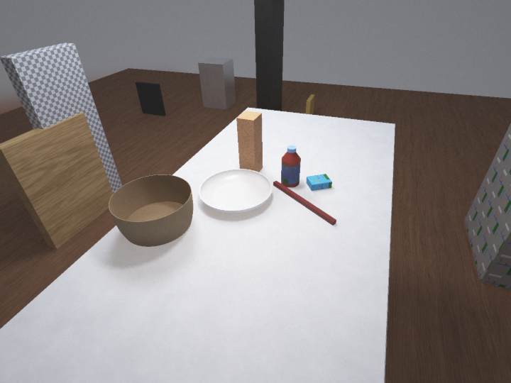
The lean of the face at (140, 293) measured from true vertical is 90°.
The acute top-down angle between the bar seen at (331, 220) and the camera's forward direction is 36°.
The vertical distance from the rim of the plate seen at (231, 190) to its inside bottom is 30 mm.
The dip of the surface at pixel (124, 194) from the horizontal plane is 88°.
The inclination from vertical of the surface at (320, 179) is 89°.
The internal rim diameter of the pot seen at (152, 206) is 223 mm.
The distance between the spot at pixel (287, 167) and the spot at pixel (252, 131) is 169 mm.
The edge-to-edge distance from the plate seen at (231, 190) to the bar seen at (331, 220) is 22 mm.
